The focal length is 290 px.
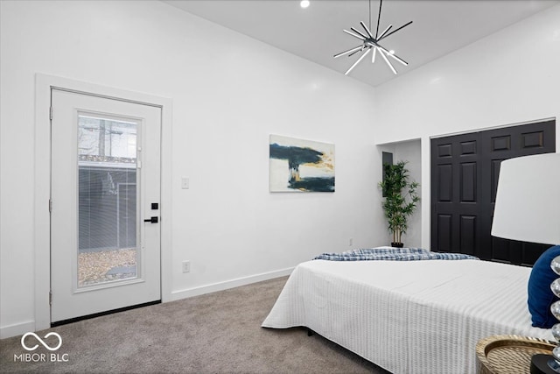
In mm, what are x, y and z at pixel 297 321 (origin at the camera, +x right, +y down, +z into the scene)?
(133, 1045, 2279)

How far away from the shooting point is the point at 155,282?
2.96 m

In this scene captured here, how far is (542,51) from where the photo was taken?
3.30m

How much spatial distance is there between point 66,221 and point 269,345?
199cm

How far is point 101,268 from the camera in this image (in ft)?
8.81

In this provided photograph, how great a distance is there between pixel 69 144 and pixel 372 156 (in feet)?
14.6

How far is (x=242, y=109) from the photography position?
3625 mm

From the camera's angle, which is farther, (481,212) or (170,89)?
(481,212)

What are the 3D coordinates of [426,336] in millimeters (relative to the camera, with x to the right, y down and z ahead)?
(751, 766, 1496)

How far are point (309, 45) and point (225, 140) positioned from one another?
5.78 ft

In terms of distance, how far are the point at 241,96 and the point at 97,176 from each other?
5.99 ft

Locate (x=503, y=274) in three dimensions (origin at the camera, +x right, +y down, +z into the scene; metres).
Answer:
(1.55, 0.61, 2.03)

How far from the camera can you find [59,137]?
247 centimetres

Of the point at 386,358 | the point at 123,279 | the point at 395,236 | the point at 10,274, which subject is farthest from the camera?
the point at 395,236

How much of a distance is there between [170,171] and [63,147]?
2.98 ft

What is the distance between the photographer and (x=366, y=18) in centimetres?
331

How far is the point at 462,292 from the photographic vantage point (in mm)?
1654

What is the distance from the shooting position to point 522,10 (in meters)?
3.25

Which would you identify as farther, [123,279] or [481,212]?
[481,212]

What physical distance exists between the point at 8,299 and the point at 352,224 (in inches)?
167

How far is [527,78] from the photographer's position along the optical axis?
344 cm

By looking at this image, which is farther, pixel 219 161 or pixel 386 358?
pixel 219 161

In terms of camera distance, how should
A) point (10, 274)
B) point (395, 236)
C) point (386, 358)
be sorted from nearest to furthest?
point (386, 358) < point (10, 274) < point (395, 236)
